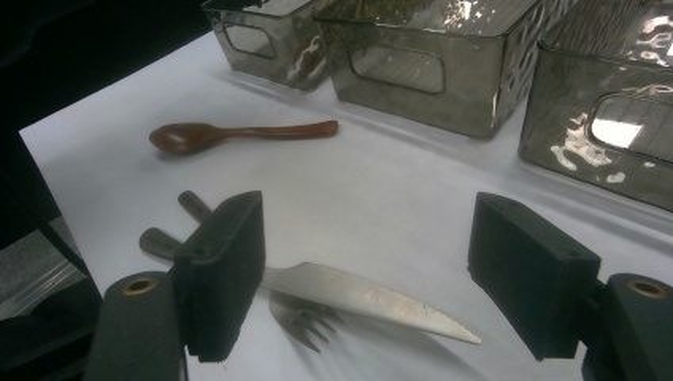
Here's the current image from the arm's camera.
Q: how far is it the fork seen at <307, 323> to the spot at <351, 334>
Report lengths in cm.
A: 2.4 centimeters
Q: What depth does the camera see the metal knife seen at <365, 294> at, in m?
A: 0.169 meters
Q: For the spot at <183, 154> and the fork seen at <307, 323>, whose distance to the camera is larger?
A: The spot at <183, 154>
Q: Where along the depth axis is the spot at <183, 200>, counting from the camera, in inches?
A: 10.7 inches
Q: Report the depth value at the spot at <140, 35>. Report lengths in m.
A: 1.062 meters
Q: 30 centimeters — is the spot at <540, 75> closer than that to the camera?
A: Yes
